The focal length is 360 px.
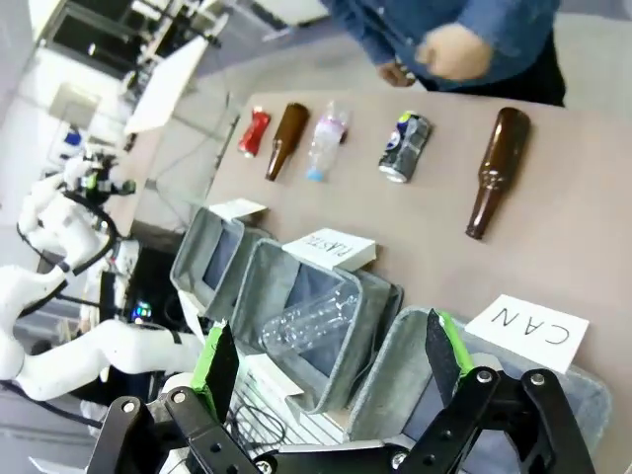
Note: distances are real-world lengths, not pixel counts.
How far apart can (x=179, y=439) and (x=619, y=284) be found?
0.473 meters

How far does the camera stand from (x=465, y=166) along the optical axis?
0.523 meters

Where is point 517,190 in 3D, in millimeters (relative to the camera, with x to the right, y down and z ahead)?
(287, -76, 455)

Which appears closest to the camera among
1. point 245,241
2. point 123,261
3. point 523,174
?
point 523,174

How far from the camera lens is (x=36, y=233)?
1.400 meters

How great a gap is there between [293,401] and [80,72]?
557.8 cm

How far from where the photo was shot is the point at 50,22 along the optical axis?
3.354 m

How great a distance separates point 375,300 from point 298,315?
20.0 cm

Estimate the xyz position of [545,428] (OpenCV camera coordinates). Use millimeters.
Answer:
(59, 48, 71)

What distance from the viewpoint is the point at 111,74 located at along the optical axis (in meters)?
4.313

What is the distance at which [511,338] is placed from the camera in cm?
33.7

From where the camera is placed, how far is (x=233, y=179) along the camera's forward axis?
1.015 meters

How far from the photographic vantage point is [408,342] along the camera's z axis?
464 mm

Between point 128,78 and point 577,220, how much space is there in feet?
16.990

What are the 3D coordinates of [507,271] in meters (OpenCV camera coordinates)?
(0.259, 0.037, 0.442)

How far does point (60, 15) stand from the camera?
11.178 ft

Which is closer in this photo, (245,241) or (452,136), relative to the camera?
(452,136)

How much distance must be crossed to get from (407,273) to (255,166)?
0.559 metres

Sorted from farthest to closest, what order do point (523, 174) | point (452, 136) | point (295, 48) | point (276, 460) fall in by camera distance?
1. point (295, 48)
2. point (452, 136)
3. point (523, 174)
4. point (276, 460)

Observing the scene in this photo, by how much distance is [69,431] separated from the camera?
248.8 cm

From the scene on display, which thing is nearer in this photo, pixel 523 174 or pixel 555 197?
pixel 555 197

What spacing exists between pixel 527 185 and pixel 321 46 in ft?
8.069
